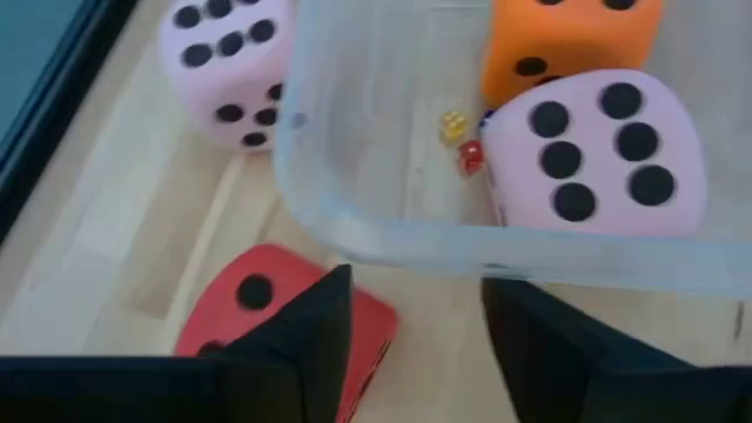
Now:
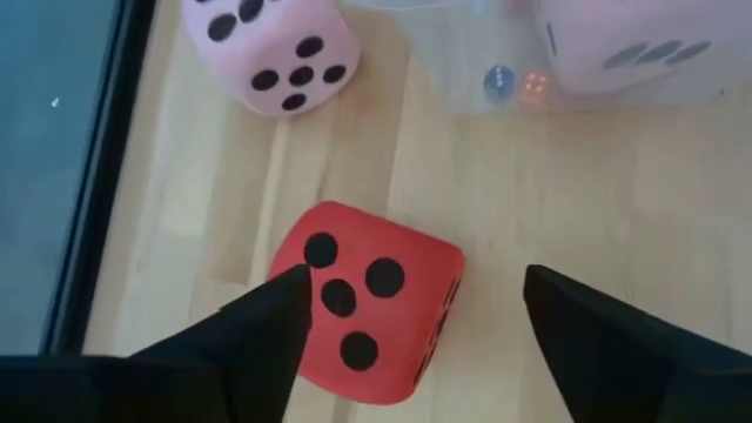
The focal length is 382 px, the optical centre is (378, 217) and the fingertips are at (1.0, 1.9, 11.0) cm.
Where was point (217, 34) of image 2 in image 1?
[191, 61]
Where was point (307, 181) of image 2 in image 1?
[251, 221]
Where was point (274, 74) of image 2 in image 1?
[240, 110]
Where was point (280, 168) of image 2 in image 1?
[225, 203]
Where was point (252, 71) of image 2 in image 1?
[218, 102]
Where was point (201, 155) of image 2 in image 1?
[142, 174]
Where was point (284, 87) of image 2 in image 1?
[248, 124]
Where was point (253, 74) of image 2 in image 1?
[218, 106]
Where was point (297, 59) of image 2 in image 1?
[266, 100]
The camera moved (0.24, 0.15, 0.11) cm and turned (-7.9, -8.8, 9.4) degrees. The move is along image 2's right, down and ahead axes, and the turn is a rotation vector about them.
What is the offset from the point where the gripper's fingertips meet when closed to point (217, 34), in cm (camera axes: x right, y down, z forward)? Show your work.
In image 1: (191, 61)
Lens distortion: small
Without the rotation = (191, 61) rotated by (7.9, 8.8, -9.4) degrees = (224, 38)
Parallax in x = 224 - 217 = 7 px, too small to triangulate
Depth: about 20.4 cm
Right of the camera: about -8.7 cm
Down from the camera: about -9.9 cm
From the fingertips = (right, down, depth) - fingertips = (-8.7, -9.9, 20.4) - (1.0, 1.9, 11.0) = (-9.7, -11.8, 9.4) cm
Would closing now pinch that exact spot? no
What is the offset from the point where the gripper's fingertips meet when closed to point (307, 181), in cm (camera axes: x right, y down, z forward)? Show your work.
In image 1: (251, 221)
Lens distortion: small
Without the rotation = (251, 221) rotated by (7.9, 8.8, -9.4) degrees = (311, 184)
Parallax in x = 311 - 307 = 4 px, too small to triangulate
Depth: about 25.4 cm
Right of the camera = (x - centre x) * depth / focal length = (307 - 378) * 25.4 / 382 = -4.7 cm
Down from the camera = (y - centre y) * depth / focal length = (181 - 217) * 25.4 / 382 = -2.4 cm
From the fingertips = (right, down, depth) - fingertips = (-4.7, -2.4, 25.4) - (1.0, 1.9, 11.0) = (-5.7, -4.3, 14.4) cm
Would closing now pinch that exact spot? no
